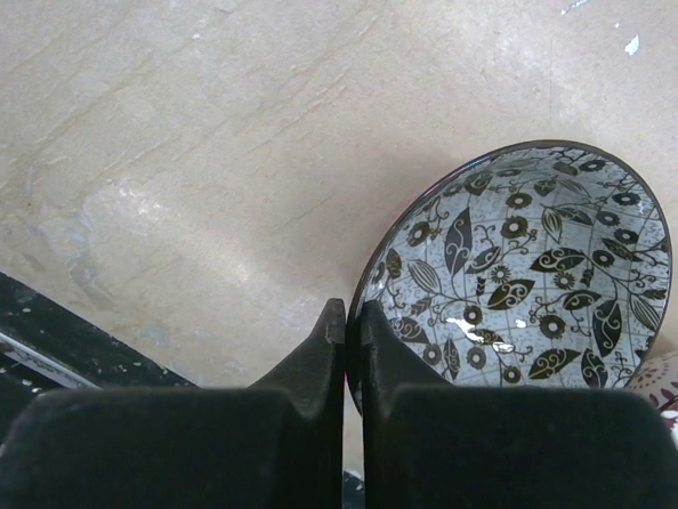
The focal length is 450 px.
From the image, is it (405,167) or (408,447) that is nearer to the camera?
(408,447)

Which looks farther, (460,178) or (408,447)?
(460,178)

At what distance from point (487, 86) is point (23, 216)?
191 millimetres

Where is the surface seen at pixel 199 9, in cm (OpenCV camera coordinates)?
(-5.0, -8.8, 16.3)

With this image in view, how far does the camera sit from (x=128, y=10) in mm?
162

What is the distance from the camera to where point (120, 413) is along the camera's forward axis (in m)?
0.034

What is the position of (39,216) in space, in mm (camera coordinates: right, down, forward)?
(-118, -15, 179)

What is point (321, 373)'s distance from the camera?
0.085 m

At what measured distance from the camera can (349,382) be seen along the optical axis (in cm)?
11.1

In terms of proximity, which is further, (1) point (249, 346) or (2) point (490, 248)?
(1) point (249, 346)

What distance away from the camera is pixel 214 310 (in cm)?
19.5

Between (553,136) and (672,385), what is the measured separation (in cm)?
10.9

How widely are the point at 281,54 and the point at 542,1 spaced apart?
0.338 feet

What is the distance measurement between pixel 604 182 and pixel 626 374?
0.236 ft

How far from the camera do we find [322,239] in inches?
7.47

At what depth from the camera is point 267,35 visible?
16.7 cm

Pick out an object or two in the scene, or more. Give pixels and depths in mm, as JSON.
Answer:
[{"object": "black-and-white leaf-patterned bowl", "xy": [532, 268], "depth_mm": 174}]

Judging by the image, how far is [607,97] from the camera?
18.2 cm
